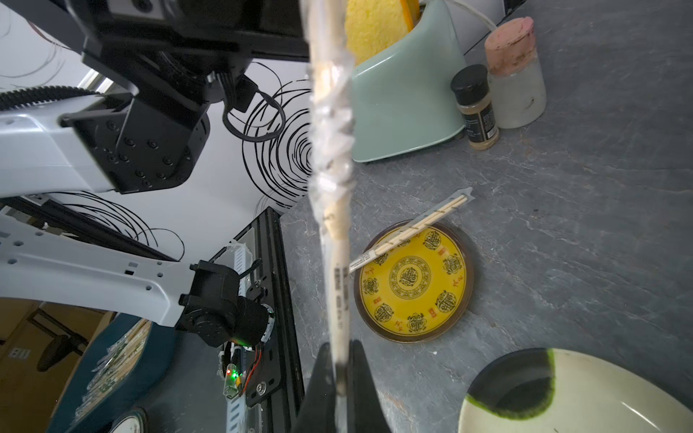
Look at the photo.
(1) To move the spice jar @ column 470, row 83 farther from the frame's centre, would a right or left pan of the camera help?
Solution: Left.
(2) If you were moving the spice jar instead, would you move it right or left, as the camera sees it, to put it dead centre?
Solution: Left.
